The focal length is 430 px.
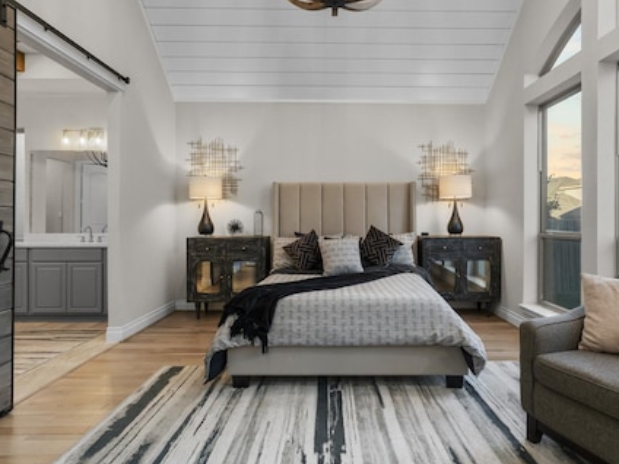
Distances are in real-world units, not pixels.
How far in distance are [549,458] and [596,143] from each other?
87.6 inches

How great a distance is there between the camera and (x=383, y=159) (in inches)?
203

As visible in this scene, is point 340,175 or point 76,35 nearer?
point 76,35

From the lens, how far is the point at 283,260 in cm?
451

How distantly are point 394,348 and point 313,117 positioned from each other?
3243 mm

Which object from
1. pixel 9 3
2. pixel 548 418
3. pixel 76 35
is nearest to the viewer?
pixel 548 418

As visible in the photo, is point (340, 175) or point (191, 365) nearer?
point (191, 365)

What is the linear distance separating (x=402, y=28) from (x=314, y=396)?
3.73 meters

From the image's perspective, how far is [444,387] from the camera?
9.37 ft

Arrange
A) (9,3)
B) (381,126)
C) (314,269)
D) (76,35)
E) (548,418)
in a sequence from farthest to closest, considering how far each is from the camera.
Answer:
(381,126)
(314,269)
(76,35)
(9,3)
(548,418)

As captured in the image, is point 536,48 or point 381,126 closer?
point 536,48

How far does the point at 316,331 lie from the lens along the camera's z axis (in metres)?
2.84

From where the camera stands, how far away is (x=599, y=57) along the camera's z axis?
2.93 meters

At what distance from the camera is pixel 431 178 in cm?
513

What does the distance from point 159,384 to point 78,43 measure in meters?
2.61

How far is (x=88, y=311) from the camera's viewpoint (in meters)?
4.74

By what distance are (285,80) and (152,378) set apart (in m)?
3.42

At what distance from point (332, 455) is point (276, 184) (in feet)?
11.3

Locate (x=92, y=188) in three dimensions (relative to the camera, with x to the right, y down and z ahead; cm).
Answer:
(-256, -52, 525)

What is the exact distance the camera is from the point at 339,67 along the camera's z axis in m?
4.78

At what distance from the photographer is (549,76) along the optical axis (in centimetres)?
362

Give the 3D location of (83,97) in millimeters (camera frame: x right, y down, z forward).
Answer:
(-2664, -1614, 5217)

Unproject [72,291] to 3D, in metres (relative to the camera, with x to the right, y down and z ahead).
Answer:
(-2.50, 0.62, 4.74)
